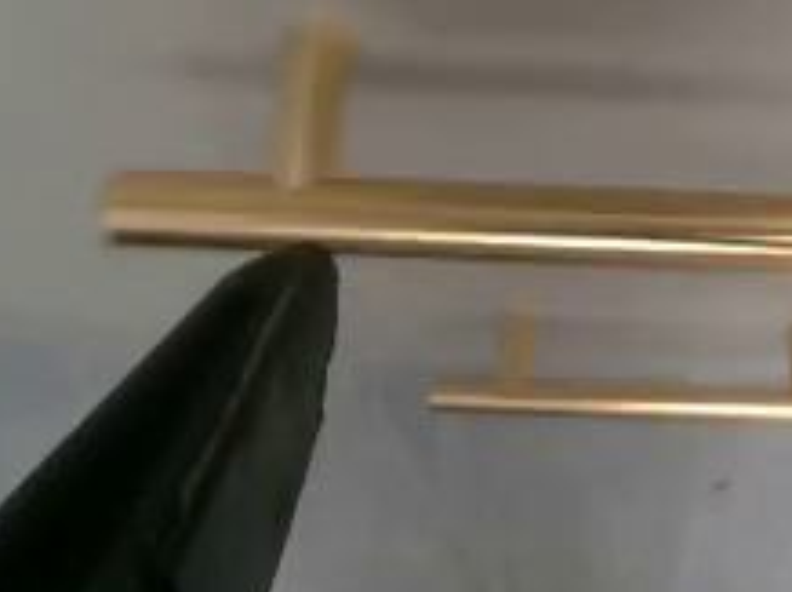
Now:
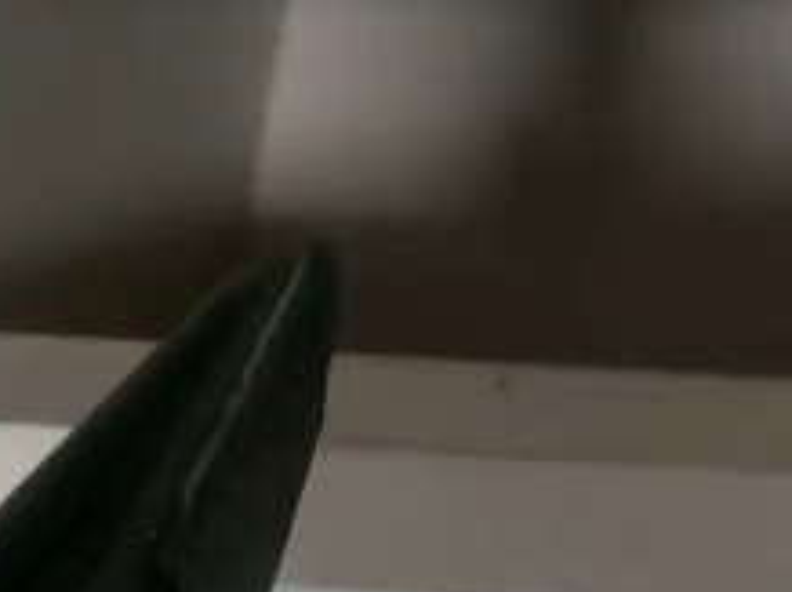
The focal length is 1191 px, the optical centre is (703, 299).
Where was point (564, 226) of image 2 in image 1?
hidden
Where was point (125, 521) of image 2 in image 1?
on the gripper
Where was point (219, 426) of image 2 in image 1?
on the gripper
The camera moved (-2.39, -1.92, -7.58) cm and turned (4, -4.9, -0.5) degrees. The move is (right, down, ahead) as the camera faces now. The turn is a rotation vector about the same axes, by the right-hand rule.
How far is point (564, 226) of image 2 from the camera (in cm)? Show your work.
Match in image 1: hidden, so can't triangulate
Depth ≈ 33.4 cm
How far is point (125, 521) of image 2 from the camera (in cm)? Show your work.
Match in image 1: it moves with the camera, so can't triangulate
Depth ≈ 8.5 cm
